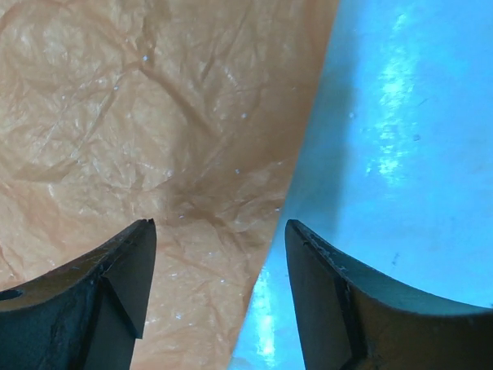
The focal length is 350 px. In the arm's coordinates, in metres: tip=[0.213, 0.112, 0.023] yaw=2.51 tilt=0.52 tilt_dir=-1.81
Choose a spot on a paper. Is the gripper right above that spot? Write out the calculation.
Paper: pixel (95, 101)
Spot straight below the gripper: (223, 213)
Error right in the picture ≈ -0.054 m
Error up in the picture ≈ 0.048 m
Picture right, in the arm's axes = (cos(yaw), sin(yaw)) = (cos(2.51), sin(2.51)) = (-0.807, 0.590)
Picture up, in the arm's axes = (-sin(yaw), cos(yaw)) = (-0.590, -0.807)
Move = error right × picture right + error up × picture up = -0.054 × (-0.807, 0.590) + 0.048 × (-0.590, -0.807) = (0.015, -0.071) m
New position = tip + move = (0.213, 0.112) + (0.015, -0.071) = (0.228, 0.041) m
Length of the move = √(0.015² + (-0.071)²) = 0.073 m
Lined up (within 0.02 m)? 0.073 ≥ 0.02, so no
